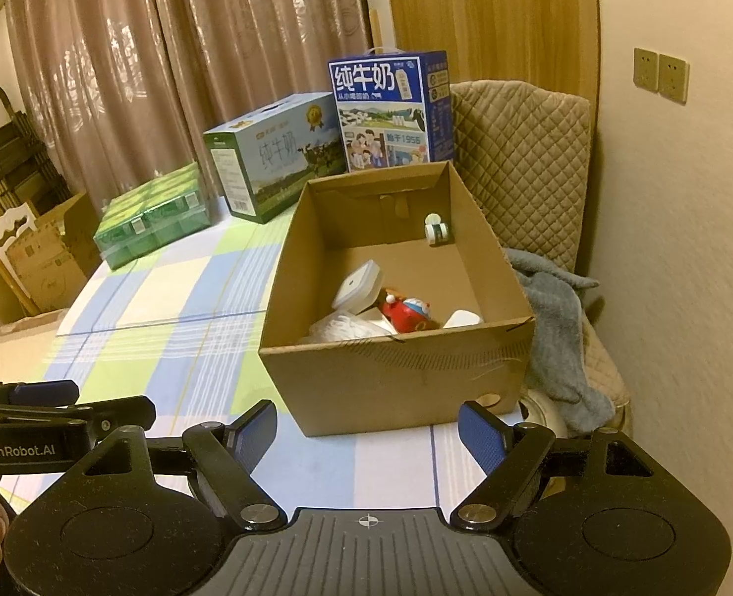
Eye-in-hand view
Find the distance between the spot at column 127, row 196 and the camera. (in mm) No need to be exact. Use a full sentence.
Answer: From the viewpoint of this photo, the spot at column 127, row 196 is 782 millimeters away.
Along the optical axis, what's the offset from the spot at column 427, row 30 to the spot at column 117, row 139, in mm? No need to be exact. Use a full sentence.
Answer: In this image, the spot at column 117, row 139 is behind the spot at column 427, row 30 by roughly 815 millimeters.
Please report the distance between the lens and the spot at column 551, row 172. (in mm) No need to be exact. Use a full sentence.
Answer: In camera coordinates, the spot at column 551, row 172 has a depth of 763 millimeters.
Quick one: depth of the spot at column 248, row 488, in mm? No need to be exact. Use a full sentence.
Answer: The spot at column 248, row 488 lies at roughly 63 millimeters from the camera.
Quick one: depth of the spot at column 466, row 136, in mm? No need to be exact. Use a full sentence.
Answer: The camera sees the spot at column 466, row 136 at a depth of 731 millimeters.
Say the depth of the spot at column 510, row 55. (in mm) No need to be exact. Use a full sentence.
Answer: Measured from the camera, the spot at column 510, row 55 is 655 millimeters away.
